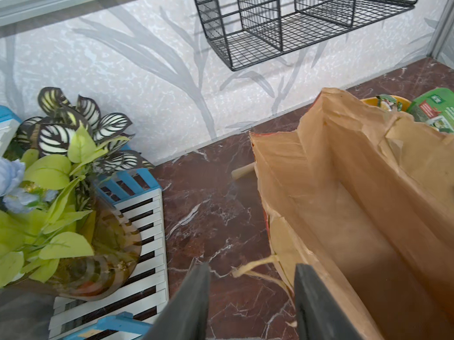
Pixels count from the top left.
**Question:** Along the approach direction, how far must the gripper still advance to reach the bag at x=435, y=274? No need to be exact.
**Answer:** Around 4in to go.

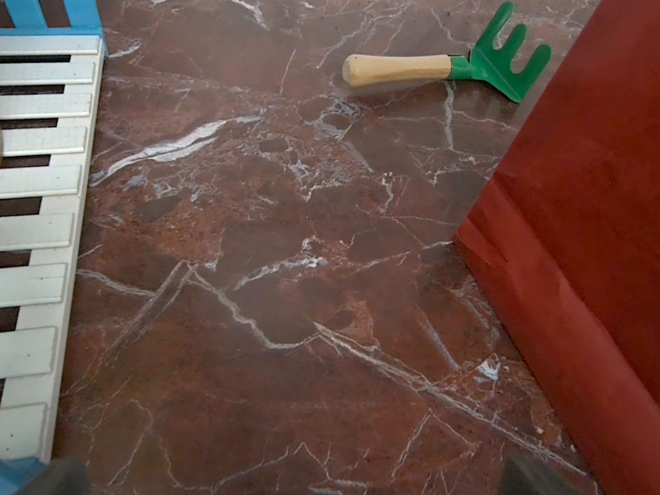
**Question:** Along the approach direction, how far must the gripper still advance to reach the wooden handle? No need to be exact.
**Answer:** Around 11in to go.

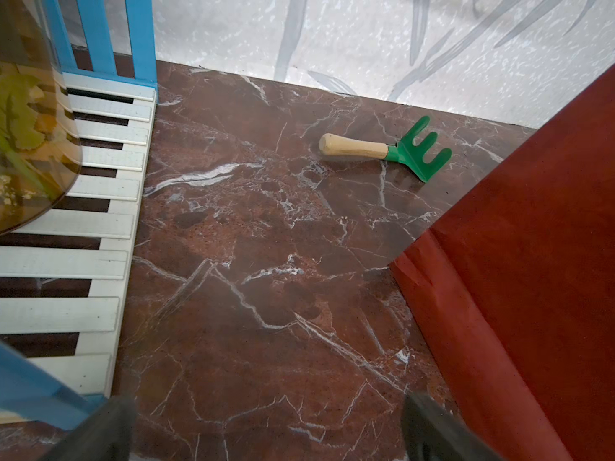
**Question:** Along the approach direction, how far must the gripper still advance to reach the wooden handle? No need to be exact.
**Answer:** Around 10in to go.

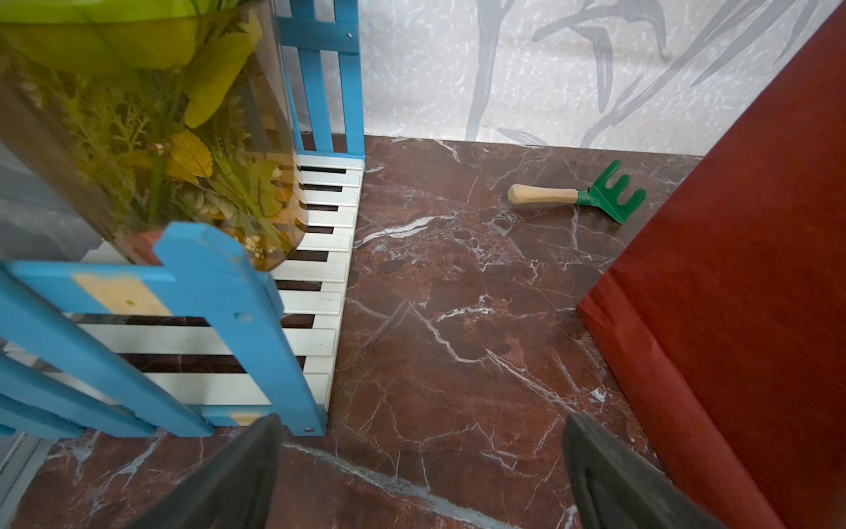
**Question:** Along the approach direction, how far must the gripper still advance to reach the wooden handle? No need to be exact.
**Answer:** Around 11in to go.

